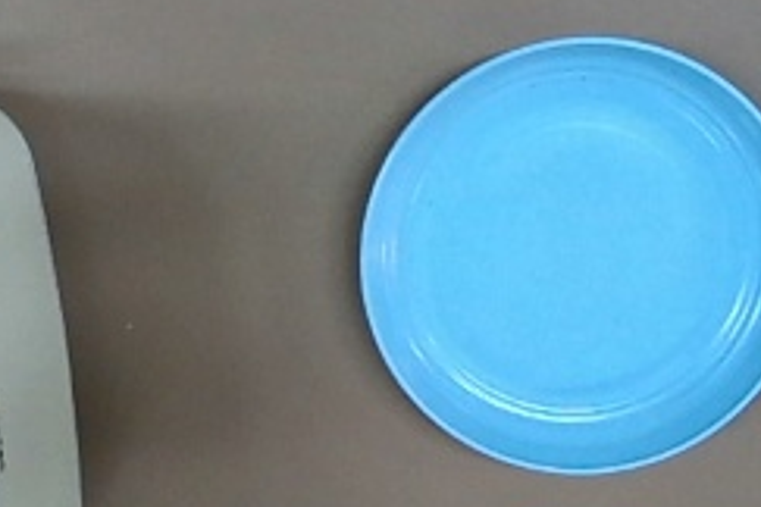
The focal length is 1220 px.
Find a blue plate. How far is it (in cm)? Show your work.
Position in the image: (584, 255)
Endpoints: (585, 39), (585, 474)
Apparent span = 474 - 39 = 435 px
Physical span: about 19.9 cm
Distance from the camera = focal length * physical span / apparent span = 1220 * 19.9 / 435 = 55.8 cm
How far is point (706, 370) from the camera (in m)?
0.553
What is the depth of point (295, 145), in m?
0.556
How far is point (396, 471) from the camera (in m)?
0.579
